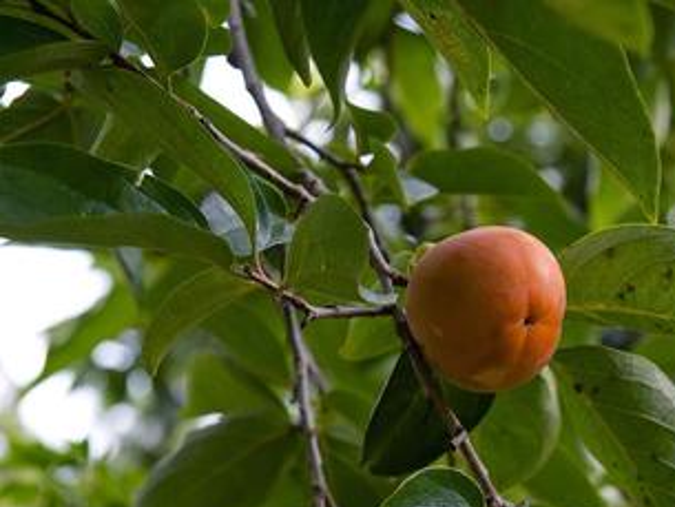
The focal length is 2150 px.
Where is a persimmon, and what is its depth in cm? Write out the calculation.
Position in the image: (487, 306)
Edges: (479, 390), (496, 226)
Size in the image = √((496 − 479)² + (390 − 226)²) = 165 px
Actual size ≈ 6.5 cm
Depth = focal length × actual size ÷ size in the image = 2150 × 6.5 ÷ 165 = 84.7 cm
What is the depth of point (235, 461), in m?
1.105
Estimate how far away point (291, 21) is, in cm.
96.6
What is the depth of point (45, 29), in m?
0.857
